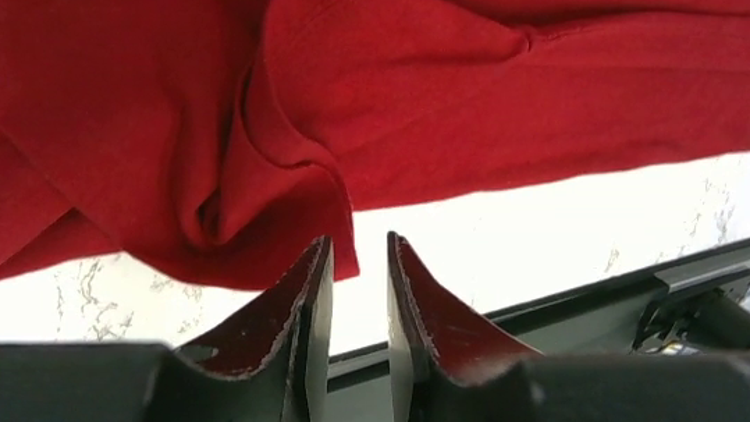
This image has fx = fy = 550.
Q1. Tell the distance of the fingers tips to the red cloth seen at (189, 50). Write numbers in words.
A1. nine centimetres

